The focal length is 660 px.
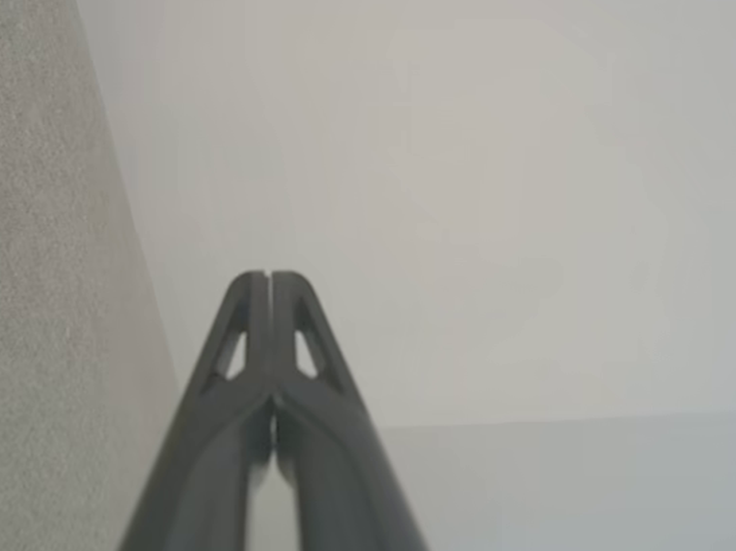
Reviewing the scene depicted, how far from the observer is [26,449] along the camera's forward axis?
263mm

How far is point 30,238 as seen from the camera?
0.268 metres

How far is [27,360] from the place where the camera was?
0.868ft

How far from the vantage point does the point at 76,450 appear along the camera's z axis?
313 mm

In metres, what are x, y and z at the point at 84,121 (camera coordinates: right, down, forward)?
(-0.157, -0.084, 0.340)

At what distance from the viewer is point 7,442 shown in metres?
0.250

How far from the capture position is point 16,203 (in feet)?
0.849

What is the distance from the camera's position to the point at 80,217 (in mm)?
325

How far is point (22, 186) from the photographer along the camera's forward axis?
26.2 cm

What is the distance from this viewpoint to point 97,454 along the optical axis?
1.105 feet
